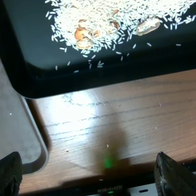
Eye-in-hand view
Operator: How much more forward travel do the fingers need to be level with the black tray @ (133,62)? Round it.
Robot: Looks like 16 cm.
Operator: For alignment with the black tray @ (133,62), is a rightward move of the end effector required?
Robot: Yes
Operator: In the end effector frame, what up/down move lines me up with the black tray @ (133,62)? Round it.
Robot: Target offset 2 cm up.
